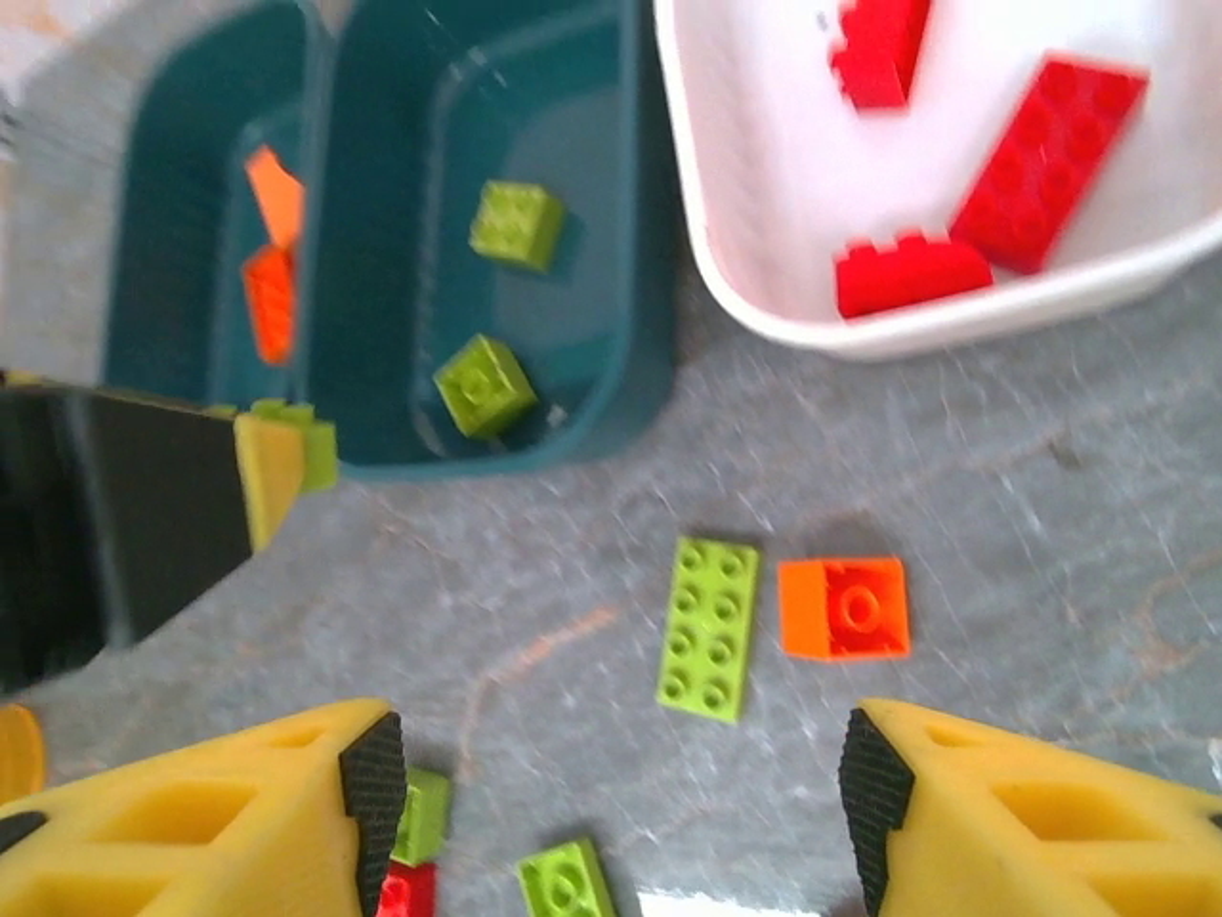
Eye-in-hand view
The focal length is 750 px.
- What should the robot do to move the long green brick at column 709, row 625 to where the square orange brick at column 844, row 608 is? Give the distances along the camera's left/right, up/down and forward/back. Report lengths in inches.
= right 1.6, up 0.5 and back 1.4
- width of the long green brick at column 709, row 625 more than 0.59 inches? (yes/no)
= Yes.
